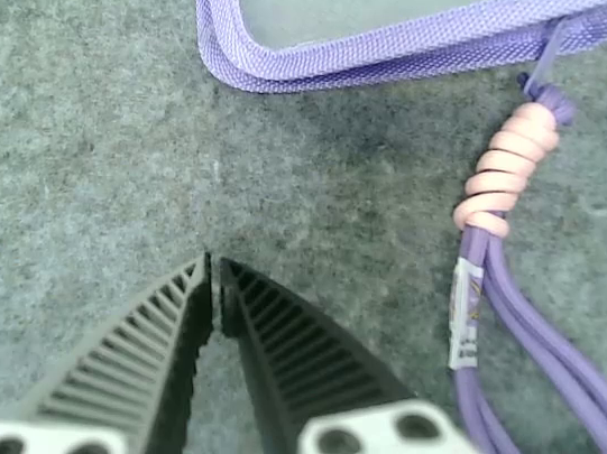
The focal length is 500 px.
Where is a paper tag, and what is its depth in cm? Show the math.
Location: (465, 296)
Edge pixels: (460, 367), (468, 261)
Span in the image = sqrt((468 - 460)**2 + (367 - 261)**2) = 106 px
Actual span ~ 3.1 cm
Depth = focal length * actual span / span in the image = 500 * 3.1 / 106 = 14.6 cm
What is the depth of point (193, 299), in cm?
11.3
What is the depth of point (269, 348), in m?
0.096
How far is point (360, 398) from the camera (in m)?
0.080
